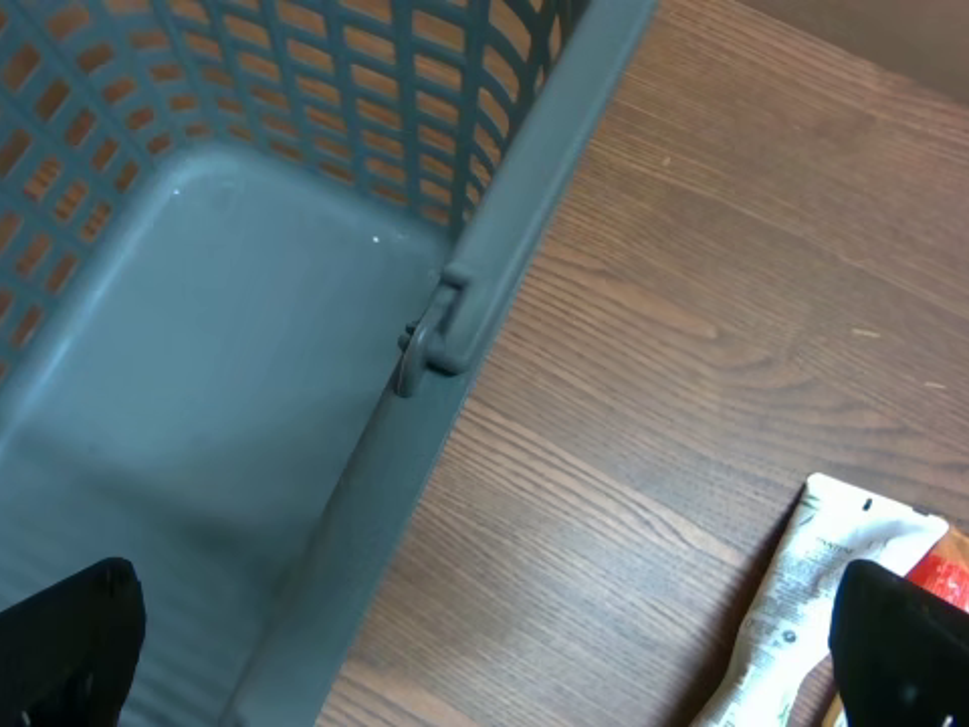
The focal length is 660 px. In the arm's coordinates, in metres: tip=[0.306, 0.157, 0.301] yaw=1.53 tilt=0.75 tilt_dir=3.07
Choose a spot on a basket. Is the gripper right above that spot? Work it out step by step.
Basket: at (190, 202)
Spot straight below the gripper: (462, 571)
Gap right in the image ≈ -0.179 m
Gap up in the image ≈ 0.227 m
Image right, in the arm's axes = (cos(yaw), sin(yaw)) = (cos(1.53), sin(1.53)) = (0.041, 0.999)
Image up, in the arm's axes = (-sin(yaw), cos(yaw)) = (-0.999, 0.041)
Move = gap right * image right + gap up * image up = -0.179 * (0.041, 0.999) + 0.227 * (-0.999, 0.041) = (-0.234, -0.170) m
New position = tip + move = (0.306, 0.157) + (-0.234, -0.170) = (0.072, -0.013) m
Length of the move = sqrt((-0.234)^2 + (-0.170)^2) = 0.289 m
Lined up (within 0.02 m)? 0.289 >= 0.02, so no
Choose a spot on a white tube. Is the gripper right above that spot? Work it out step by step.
White tube: at (850, 524)
Spot straight below the gripper: (462, 571)
Gap right in the image ≈ 0.218 m
Gap up in the image ≈ 0.027 m
Image right, in the arm's axes = (cos(yaw), sin(yaw)) = (cos(1.53), sin(1.53)) = (0.041, 0.999)
Image up, in the arm's axes = (-sin(yaw), cos(yaw)) = (-0.999, 0.041)
Move = gap right * image right + gap up * image up = 0.218 * (0.041, 0.999) + 0.027 * (-0.999, 0.041) = (-0.018, 0.219) m
New position = tip + move = (0.306, 0.157) + (-0.018, 0.219) = (0.288, 0.376) m
Length of the move = sqrt((-0.018)^2 + 0.219^2) = 0.220 m
Lined up (within 0.02 m)? 0.220 >= 0.02, so no
